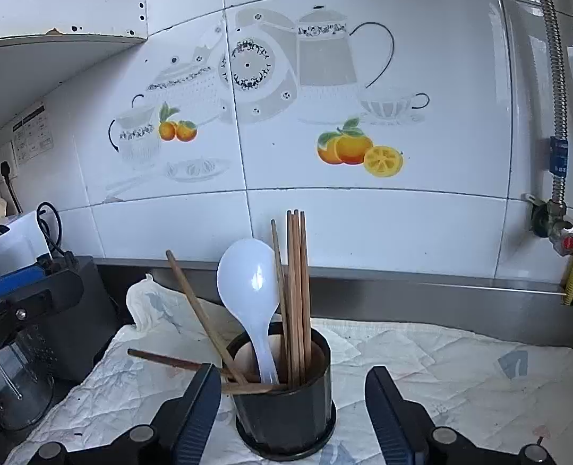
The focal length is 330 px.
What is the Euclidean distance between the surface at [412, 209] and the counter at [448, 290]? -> 10.9 cm
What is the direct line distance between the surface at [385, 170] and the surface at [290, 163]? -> 11.5 cm
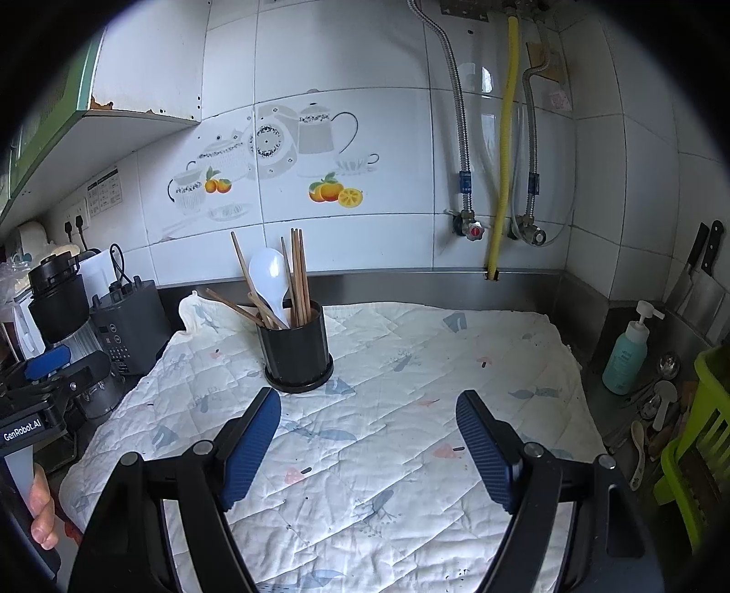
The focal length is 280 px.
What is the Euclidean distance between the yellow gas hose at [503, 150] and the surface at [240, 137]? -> 48.9 cm
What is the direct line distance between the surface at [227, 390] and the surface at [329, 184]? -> 40.4 cm
